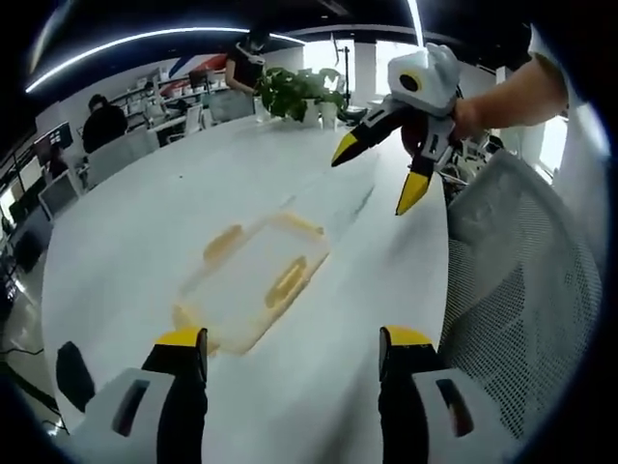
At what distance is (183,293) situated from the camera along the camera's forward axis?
0.201 m

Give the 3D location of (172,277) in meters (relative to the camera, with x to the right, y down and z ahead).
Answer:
(-0.167, 0.055, 0.217)

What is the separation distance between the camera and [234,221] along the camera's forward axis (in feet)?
0.979

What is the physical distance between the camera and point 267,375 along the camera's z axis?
0.142 m

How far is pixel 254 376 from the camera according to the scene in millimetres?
140

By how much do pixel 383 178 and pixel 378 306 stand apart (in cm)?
30.5

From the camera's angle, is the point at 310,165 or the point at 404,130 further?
the point at 310,165

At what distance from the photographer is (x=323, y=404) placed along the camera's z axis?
0.121 metres

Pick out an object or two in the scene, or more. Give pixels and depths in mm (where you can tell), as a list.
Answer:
- potted plant (299, 98): 672 mm
- clear plastic food container (253, 282)
- white table (145, 221): 312 mm

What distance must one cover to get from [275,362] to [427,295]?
17.5 cm

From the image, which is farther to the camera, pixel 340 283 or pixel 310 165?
pixel 310 165

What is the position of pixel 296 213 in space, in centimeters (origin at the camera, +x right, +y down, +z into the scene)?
(-1.1, -3.2, 31.2)

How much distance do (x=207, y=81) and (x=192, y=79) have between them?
0.331m

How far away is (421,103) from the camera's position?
17.2 cm

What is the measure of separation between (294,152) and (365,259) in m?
0.399

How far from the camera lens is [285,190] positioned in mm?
364

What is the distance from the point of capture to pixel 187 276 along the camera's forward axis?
21.9 centimetres

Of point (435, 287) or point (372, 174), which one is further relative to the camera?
point (372, 174)
